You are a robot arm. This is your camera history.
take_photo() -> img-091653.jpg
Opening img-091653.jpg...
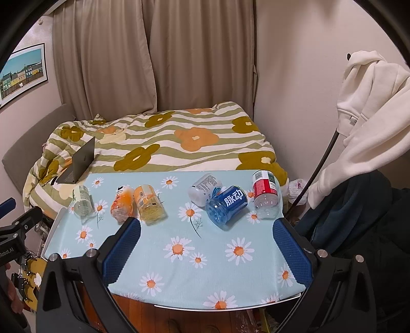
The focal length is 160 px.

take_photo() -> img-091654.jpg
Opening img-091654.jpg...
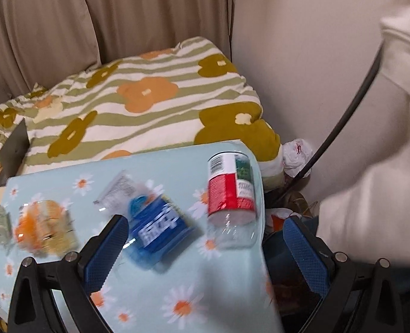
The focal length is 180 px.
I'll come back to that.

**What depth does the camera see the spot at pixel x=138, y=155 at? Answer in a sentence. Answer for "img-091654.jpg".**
Looking through the camera, the spot at pixel x=138, y=155 is about 0.339 m away.

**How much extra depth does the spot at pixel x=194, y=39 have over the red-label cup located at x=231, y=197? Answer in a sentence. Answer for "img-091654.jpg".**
Taking the red-label cup located at x=231, y=197 as the reference, the spot at pixel x=194, y=39 is farther away by 0.827 m.

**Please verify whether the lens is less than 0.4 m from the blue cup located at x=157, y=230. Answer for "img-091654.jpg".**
yes

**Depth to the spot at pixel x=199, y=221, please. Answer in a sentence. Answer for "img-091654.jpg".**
From where the picture was taken, the spot at pixel x=199, y=221 is about 0.263 m away.

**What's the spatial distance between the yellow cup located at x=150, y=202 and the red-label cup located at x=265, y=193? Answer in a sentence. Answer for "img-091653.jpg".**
In the real scene, the yellow cup located at x=150, y=202 and the red-label cup located at x=265, y=193 are separated by 0.273 m, point to point.

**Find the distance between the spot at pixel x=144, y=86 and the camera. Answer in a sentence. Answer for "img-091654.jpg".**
From the lens, the spot at pixel x=144, y=86 is about 0.799 m away.

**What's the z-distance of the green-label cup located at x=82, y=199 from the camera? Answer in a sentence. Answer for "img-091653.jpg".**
Relative to the camera, the green-label cup located at x=82, y=199 sits at a depth of 0.348 m.

